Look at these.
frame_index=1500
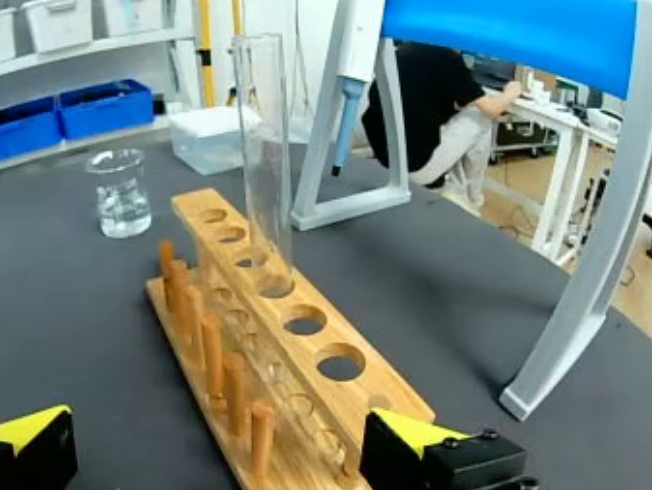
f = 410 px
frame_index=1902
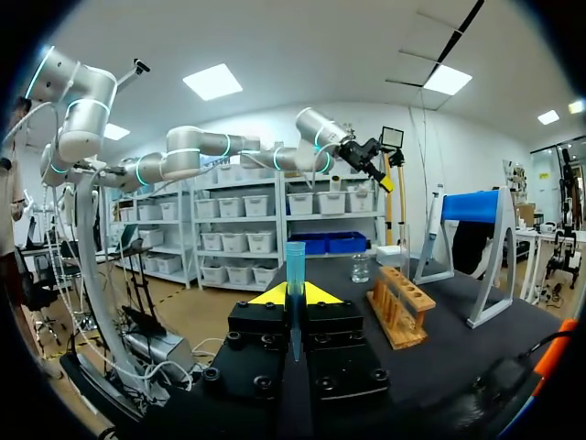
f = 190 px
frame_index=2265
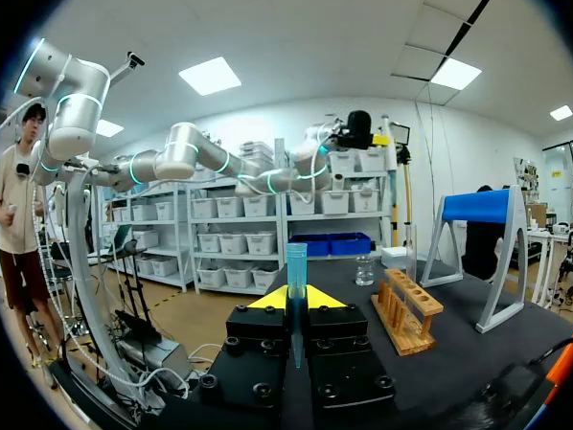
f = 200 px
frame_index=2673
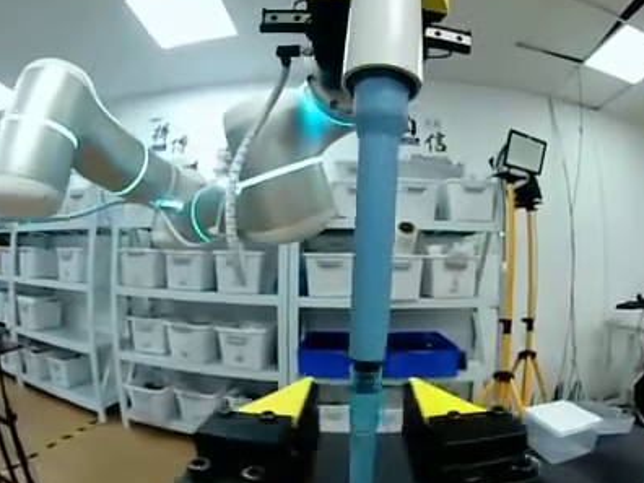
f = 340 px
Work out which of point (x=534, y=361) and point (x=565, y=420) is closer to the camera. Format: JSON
{"answer": "point (x=565, y=420)"}
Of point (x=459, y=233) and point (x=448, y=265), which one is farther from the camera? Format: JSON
{"answer": "point (x=459, y=233)"}
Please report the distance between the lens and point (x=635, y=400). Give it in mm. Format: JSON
{"answer_mm": 936}
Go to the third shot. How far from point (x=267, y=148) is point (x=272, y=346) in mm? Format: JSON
{"answer_mm": 2415}
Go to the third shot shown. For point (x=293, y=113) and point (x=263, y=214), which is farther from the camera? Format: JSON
{"answer": "point (x=293, y=113)"}
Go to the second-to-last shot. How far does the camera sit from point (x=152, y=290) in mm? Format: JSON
{"answer_mm": 2263}
